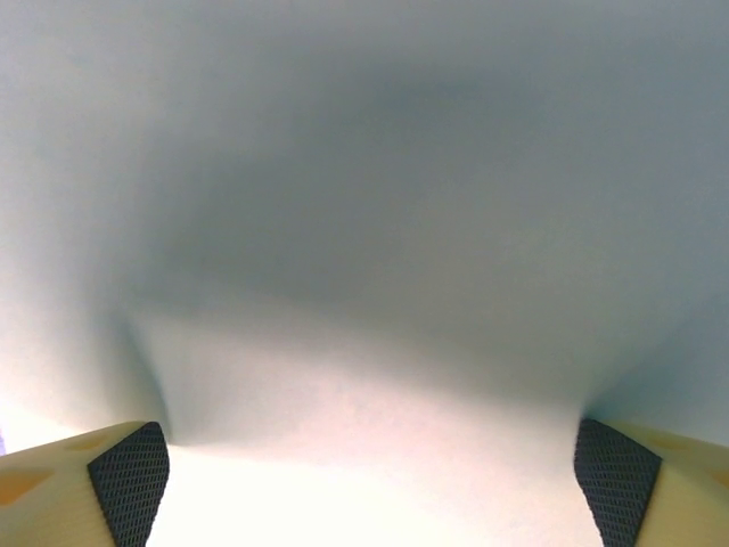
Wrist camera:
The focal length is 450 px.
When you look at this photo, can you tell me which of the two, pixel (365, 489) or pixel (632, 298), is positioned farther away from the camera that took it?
pixel (365, 489)
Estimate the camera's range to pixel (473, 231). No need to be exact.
approx. 3 in
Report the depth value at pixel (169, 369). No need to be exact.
approx. 4 in
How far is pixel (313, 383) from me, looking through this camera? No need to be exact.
approx. 4 in
